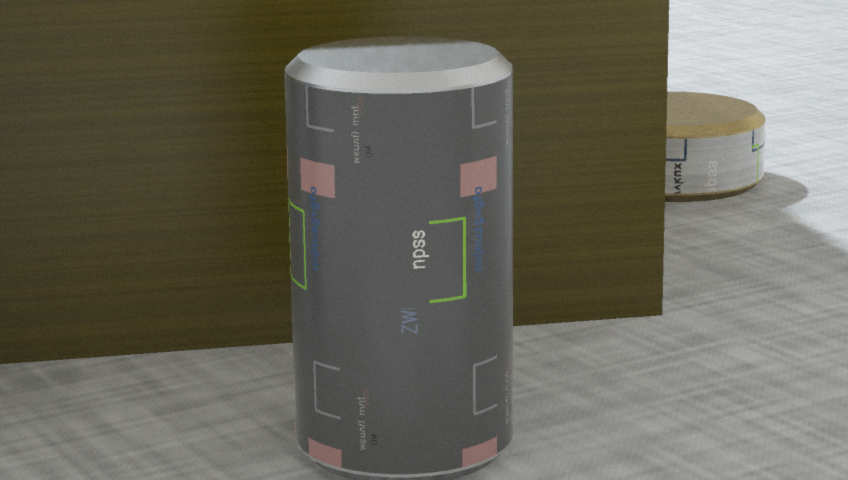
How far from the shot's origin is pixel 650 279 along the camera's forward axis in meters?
0.72

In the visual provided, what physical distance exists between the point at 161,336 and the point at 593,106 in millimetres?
173

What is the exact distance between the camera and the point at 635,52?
69.2 cm

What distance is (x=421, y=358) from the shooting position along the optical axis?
556 mm

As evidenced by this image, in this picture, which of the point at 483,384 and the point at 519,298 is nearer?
the point at 483,384

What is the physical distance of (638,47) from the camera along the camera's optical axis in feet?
2.27

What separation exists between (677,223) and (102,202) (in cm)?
28.0

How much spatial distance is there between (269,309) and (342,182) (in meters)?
0.15

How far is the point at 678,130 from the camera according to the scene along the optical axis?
0.87 meters

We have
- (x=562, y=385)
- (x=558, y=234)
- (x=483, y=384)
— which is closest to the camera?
(x=483, y=384)

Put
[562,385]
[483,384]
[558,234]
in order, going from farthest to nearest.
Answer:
[558,234] > [562,385] > [483,384]

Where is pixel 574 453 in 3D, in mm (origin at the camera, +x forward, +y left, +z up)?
(593, -46, -65)

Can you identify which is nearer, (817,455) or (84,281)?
(817,455)

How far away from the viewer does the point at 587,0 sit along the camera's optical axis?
68.4cm

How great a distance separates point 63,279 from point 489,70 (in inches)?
7.82

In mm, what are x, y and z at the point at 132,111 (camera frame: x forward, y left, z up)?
(663, 99, 44)

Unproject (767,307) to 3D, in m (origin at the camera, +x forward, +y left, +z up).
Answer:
(0.729, -0.128, -0.025)

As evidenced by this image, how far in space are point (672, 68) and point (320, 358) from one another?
0.66 metres

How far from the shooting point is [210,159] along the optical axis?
67.2 cm

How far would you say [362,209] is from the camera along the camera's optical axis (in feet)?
1.79

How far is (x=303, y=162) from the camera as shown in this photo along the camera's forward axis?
0.56m

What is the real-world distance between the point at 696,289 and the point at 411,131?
0.801 ft
